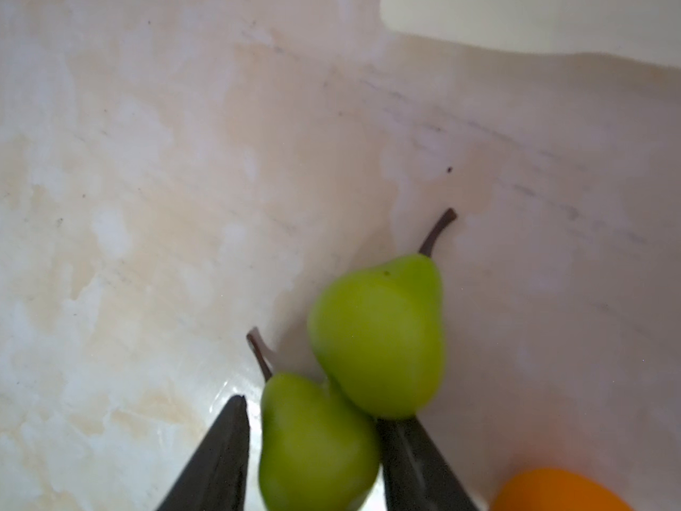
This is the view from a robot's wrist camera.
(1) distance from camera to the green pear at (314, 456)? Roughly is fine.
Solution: It's roughly 3 inches from the lens.
